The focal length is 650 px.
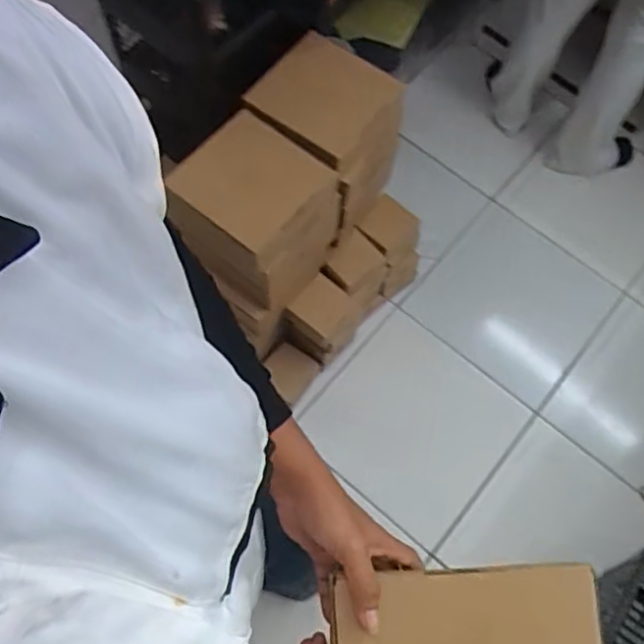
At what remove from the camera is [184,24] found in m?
1.048

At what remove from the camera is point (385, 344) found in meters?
1.508

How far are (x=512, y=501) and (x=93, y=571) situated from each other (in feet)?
4.723

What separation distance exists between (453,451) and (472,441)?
5.0 cm

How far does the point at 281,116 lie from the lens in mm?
1088

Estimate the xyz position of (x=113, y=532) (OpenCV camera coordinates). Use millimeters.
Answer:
(-85, 86, 267)

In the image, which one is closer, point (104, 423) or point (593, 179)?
point (104, 423)

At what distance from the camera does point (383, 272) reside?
1434mm

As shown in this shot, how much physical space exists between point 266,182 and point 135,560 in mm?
766

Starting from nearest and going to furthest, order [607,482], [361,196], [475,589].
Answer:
[475,589] < [361,196] < [607,482]

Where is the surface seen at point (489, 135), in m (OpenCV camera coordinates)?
(0.458, -0.509, 1.784)

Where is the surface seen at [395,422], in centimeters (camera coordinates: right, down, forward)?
(15.7, 21.6, 140.3)

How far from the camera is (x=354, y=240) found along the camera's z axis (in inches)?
54.00

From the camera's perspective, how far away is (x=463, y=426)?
1.415 metres

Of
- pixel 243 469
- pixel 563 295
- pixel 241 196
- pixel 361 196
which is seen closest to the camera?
pixel 243 469

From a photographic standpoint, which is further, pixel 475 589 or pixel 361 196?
pixel 361 196

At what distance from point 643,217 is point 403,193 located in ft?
2.021

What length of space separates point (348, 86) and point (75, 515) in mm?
937

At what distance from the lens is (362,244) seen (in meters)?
1.369

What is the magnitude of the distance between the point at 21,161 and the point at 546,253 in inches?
62.18

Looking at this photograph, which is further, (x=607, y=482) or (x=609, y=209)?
(x=609, y=209)

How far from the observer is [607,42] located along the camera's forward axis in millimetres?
1455

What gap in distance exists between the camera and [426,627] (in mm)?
495
